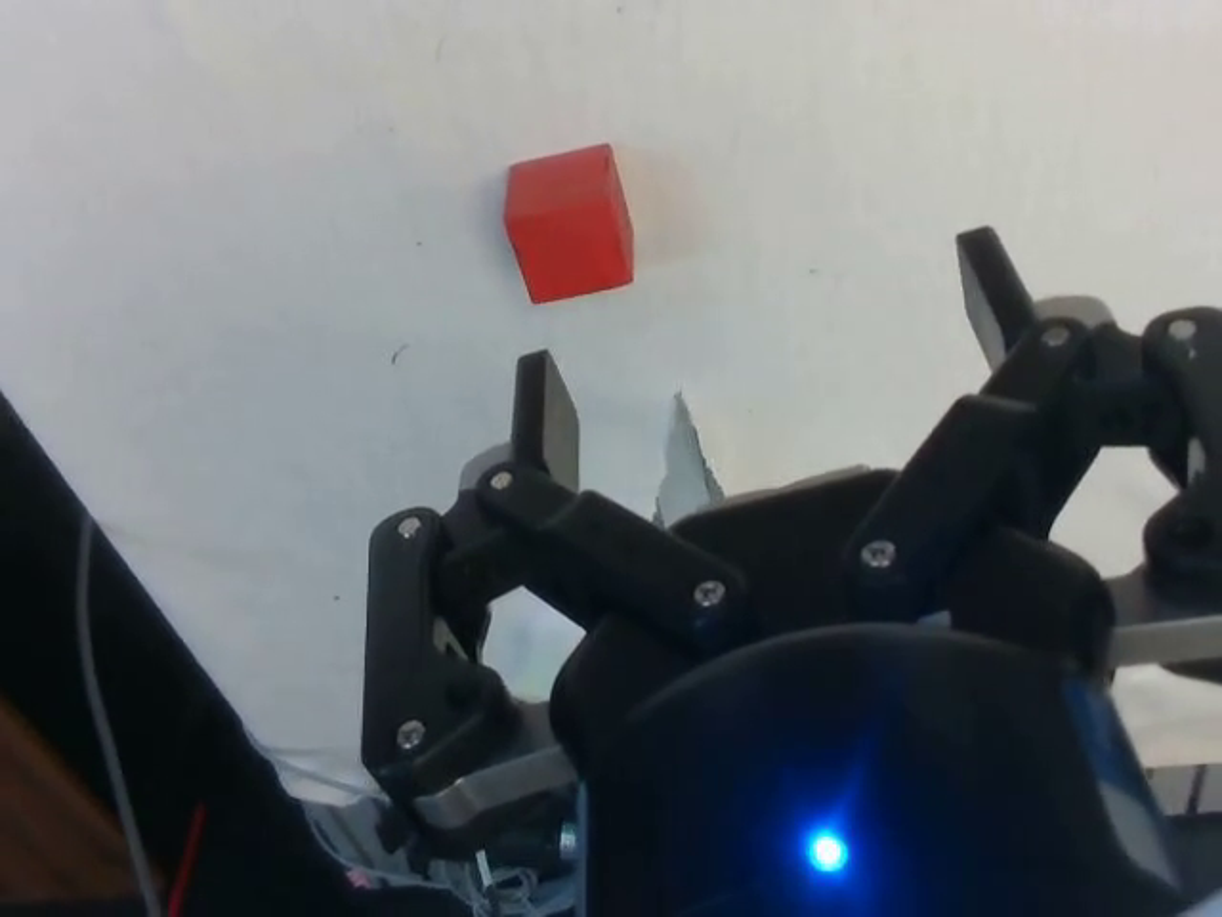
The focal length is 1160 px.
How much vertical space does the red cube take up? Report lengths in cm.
5.1 centimetres
